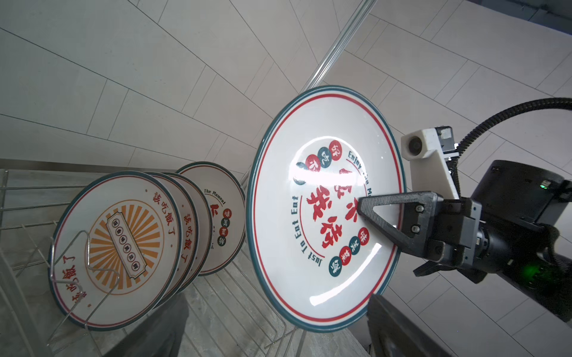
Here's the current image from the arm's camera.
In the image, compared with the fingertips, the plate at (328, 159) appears higher.
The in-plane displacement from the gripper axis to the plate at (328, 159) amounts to 0.05 meters right and 0.03 meters up.
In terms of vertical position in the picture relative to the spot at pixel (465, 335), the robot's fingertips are further up.
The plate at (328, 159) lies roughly 0.13 meters from the fingertips.
